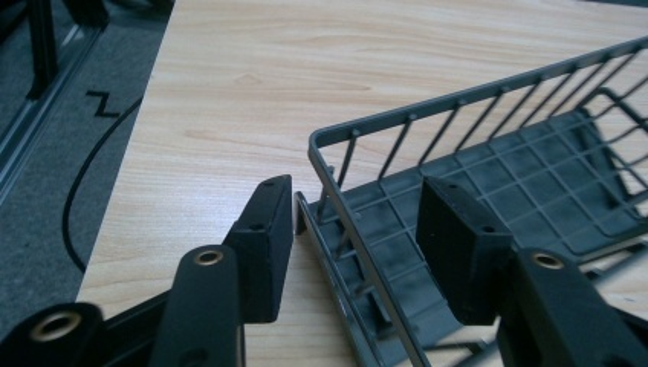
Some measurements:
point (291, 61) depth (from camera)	11.3 inches
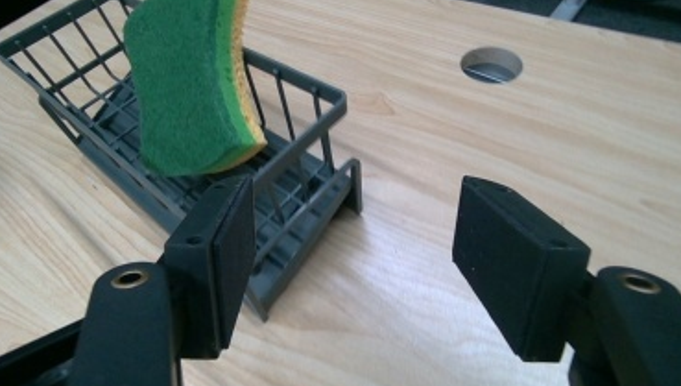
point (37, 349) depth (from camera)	2.4 inches
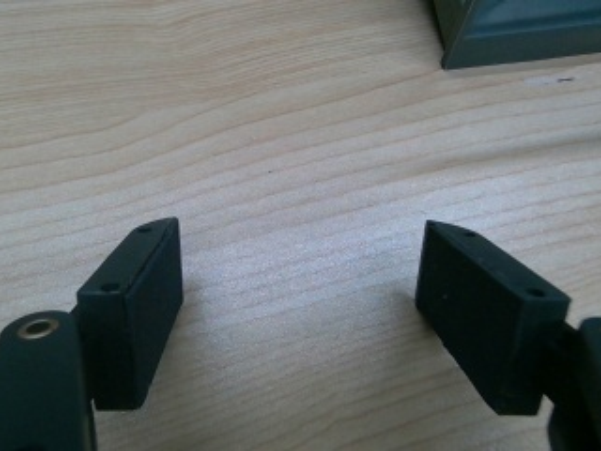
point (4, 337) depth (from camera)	2.2 inches
